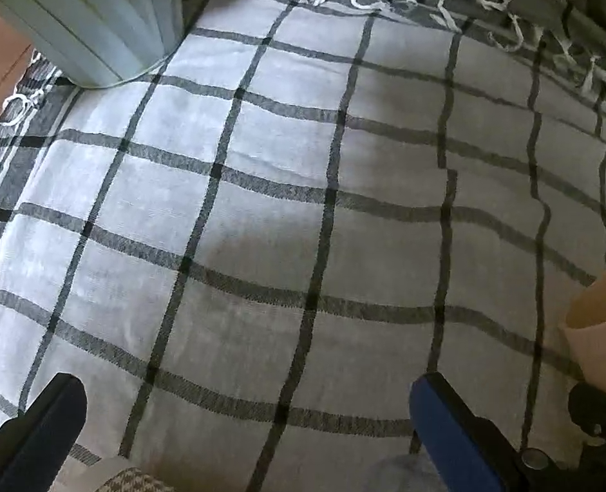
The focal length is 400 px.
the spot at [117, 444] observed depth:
6 inches
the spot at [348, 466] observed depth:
6 inches
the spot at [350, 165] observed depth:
8 inches
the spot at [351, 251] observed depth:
7 inches
